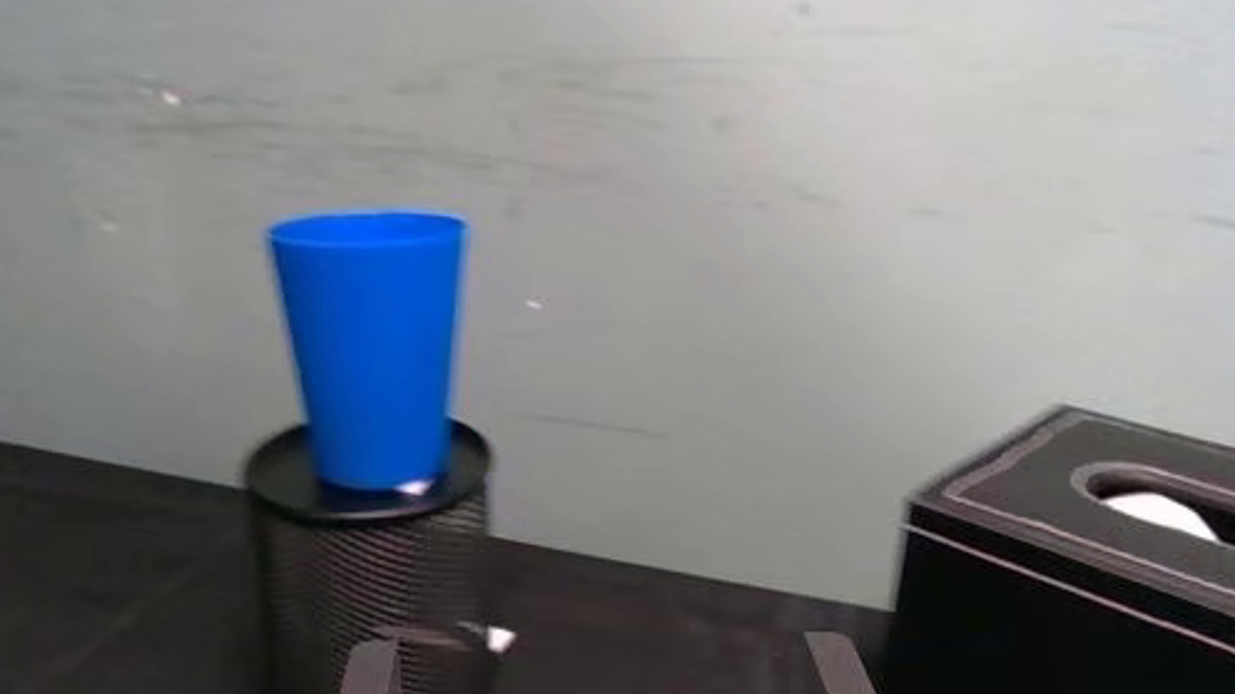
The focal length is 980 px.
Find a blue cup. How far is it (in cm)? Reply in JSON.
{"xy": [367, 279], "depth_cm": 28.7}
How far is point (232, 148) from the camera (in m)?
0.798
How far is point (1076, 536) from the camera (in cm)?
29.1
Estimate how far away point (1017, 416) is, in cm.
62.8
